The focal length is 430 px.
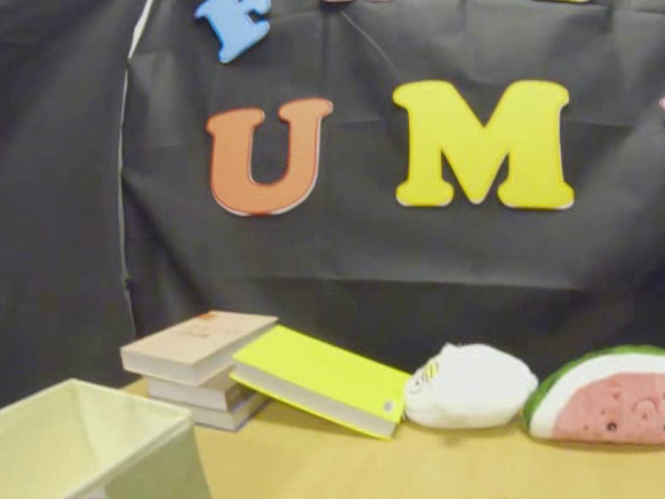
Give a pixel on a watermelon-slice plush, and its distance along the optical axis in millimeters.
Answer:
(627,396), 436 millimeters

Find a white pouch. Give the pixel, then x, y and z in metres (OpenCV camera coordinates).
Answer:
(469,384), at (0.187, 0.209, 0.538)

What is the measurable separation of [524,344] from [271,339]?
507 millimetres

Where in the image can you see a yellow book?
(323,378)

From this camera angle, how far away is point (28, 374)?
2.696ft

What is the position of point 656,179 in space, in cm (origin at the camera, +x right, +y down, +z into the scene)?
(63.8, -20.7, 68.5)

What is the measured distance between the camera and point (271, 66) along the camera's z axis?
3.304ft

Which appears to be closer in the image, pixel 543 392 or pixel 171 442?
pixel 171 442

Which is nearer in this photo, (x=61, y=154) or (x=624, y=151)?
(x=624, y=151)

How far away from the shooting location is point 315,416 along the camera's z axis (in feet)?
2.071

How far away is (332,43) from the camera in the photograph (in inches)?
37.19

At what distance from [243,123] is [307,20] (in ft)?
1.183

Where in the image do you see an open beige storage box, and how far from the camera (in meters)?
(57,484), 0.336 meters

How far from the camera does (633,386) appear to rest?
43.4 cm

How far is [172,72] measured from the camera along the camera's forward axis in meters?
1.101

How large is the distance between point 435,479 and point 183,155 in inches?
40.84

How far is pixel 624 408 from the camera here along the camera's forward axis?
43.4 cm

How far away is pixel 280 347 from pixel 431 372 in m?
0.242

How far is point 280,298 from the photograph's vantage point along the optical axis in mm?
986

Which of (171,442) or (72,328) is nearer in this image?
(171,442)

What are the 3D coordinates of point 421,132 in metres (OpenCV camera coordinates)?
(0.179, -0.292, 0.875)
